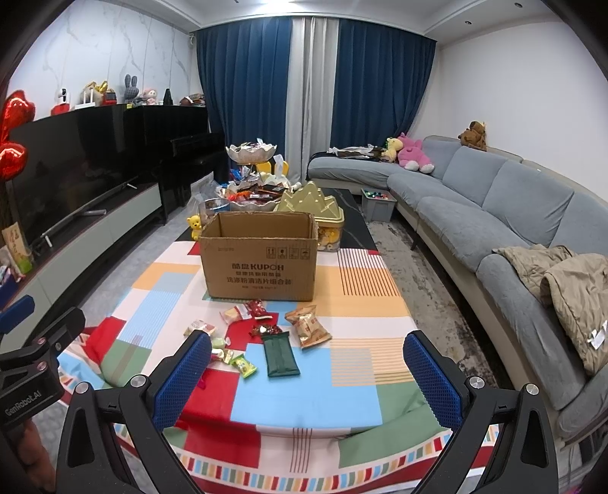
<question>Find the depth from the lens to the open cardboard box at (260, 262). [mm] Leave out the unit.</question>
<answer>443</answer>
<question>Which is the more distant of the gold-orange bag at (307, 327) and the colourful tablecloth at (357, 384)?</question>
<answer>gold-orange bag</answer>
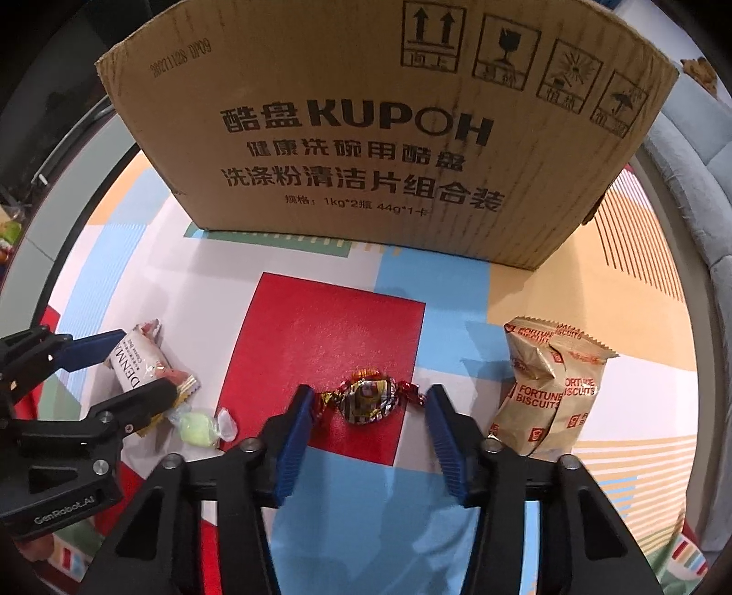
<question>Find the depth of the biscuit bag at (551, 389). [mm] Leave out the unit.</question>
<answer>89</answer>
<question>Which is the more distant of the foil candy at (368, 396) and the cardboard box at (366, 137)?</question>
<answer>foil candy</answer>
